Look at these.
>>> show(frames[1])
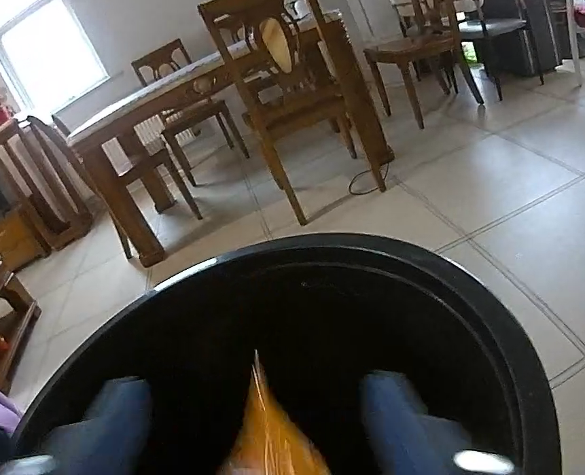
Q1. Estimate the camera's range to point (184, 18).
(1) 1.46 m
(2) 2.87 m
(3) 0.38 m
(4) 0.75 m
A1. (2) 2.87 m

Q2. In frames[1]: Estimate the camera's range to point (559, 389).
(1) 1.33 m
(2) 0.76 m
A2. (2) 0.76 m

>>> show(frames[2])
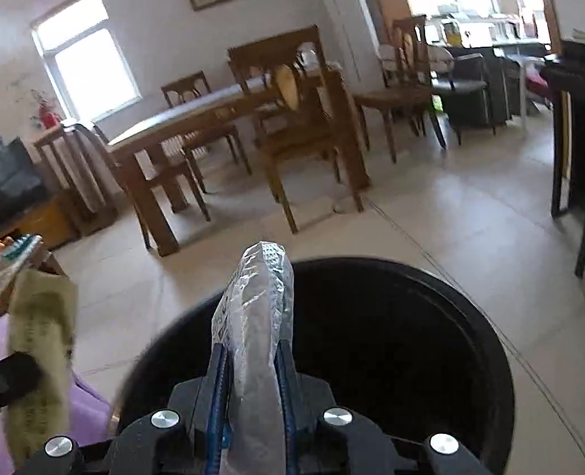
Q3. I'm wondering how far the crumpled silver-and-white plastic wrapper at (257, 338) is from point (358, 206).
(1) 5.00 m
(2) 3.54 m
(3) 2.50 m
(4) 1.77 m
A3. (4) 1.77 m

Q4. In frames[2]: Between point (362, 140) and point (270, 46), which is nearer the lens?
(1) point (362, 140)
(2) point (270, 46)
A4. (2) point (270, 46)

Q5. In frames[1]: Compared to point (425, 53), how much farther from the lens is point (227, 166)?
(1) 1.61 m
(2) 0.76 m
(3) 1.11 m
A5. (2) 0.76 m

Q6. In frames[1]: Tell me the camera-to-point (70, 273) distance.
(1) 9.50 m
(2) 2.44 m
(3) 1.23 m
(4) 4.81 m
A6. (2) 2.44 m

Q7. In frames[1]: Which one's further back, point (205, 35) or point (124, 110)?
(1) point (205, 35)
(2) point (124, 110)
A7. (1) point (205, 35)

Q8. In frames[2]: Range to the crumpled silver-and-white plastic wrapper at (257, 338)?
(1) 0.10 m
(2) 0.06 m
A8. (1) 0.10 m

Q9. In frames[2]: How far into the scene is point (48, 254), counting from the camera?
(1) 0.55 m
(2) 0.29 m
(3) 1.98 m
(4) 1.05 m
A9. (3) 1.98 m

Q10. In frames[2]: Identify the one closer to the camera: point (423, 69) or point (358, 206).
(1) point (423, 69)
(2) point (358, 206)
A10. (2) point (358, 206)

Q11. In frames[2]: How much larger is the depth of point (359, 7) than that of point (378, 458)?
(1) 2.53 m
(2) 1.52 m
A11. (1) 2.53 m

